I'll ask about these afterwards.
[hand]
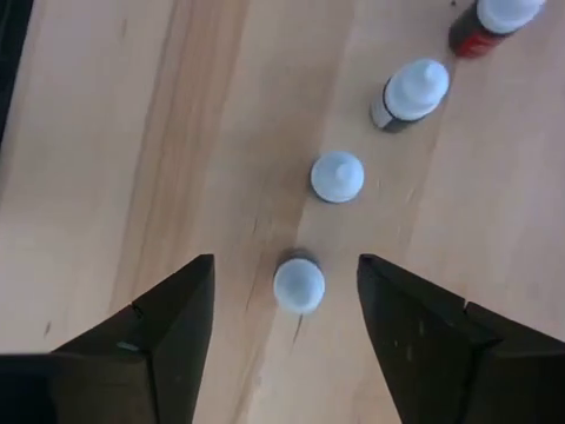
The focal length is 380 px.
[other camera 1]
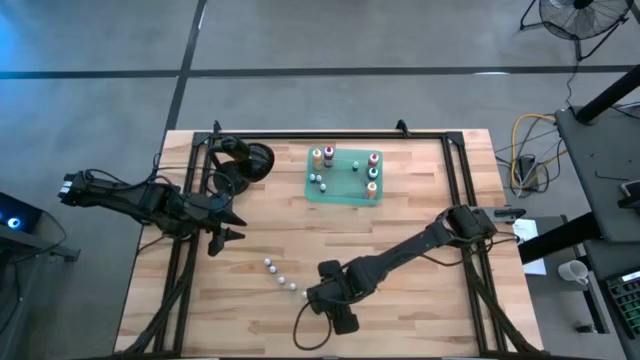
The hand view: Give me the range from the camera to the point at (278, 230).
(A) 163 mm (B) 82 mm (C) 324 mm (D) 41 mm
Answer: A
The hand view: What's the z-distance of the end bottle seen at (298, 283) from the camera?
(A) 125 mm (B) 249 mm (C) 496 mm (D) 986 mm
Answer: A
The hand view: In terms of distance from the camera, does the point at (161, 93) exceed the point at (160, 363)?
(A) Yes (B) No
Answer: A
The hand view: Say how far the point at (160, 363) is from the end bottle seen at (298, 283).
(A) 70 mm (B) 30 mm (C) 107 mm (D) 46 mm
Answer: A
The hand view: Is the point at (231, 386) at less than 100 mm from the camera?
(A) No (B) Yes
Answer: A
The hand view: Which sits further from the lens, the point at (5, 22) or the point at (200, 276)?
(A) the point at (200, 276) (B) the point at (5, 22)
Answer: B
